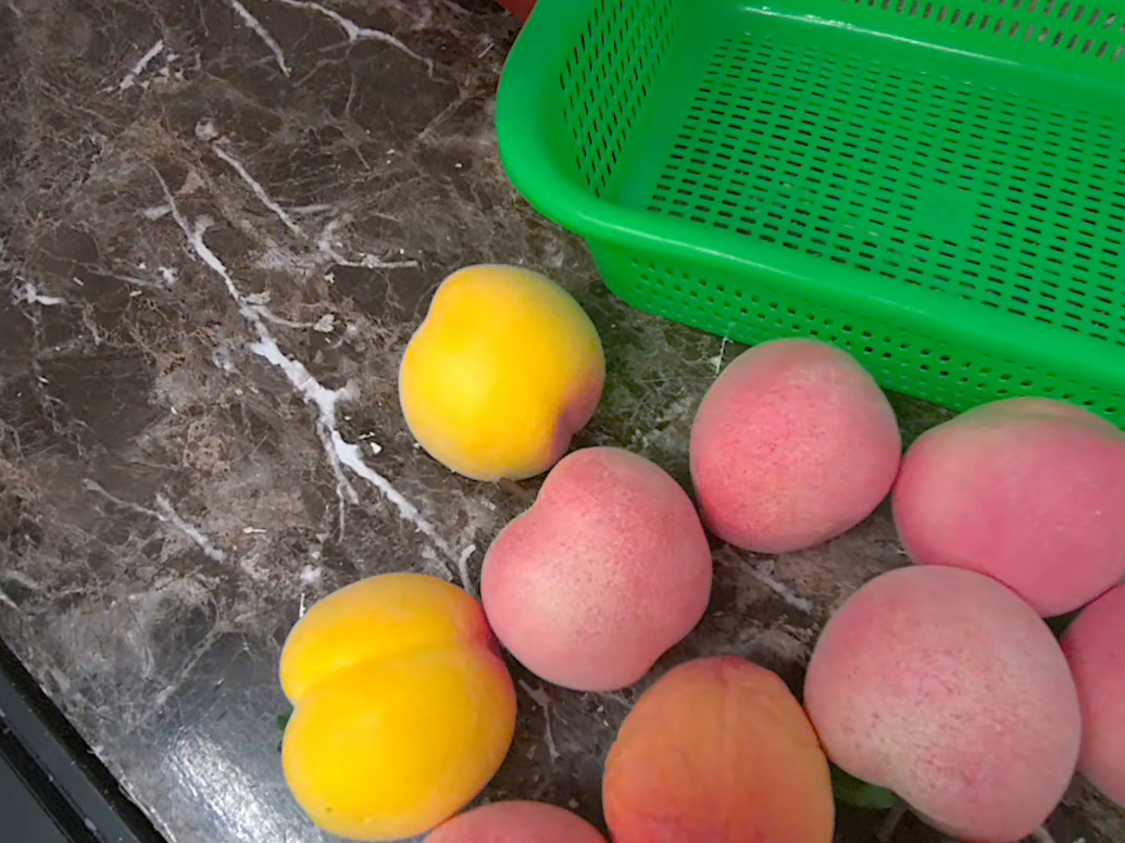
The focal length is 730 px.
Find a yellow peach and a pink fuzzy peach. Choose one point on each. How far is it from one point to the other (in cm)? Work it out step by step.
Yellow peach: pixel (502, 368), depth ~ 27.0 cm
Pink fuzzy peach: pixel (1024, 482), depth ~ 23.5 cm
Offset across the image ~ 17.6 cm
Depth offset = 27.0 - 23.5 = 3.5 cm
Total distance = sqrt(offset across the image**2 + depth offset**2) = sqrt(17.6**2 + 3.5**2) = 17.9 cm
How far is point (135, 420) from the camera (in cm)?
35.2
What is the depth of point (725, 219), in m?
0.363
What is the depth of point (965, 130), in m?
0.374
